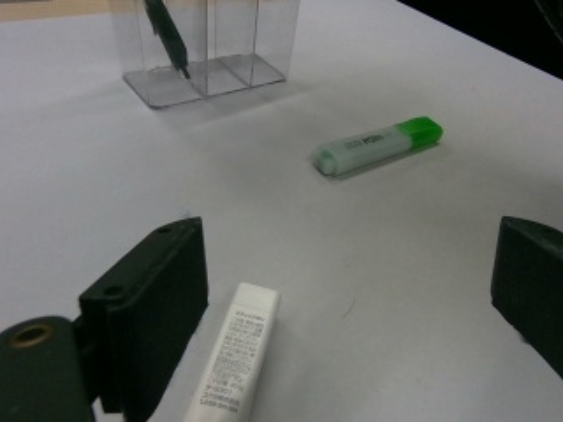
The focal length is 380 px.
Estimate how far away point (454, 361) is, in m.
0.181
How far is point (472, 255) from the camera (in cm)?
23.4
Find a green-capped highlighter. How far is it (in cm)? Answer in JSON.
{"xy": [377, 146], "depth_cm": 27.5}
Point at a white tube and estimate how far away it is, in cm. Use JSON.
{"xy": [236, 352], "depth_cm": 14.3}
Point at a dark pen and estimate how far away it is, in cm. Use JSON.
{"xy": [166, 36], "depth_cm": 24.5}
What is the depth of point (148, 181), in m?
0.225
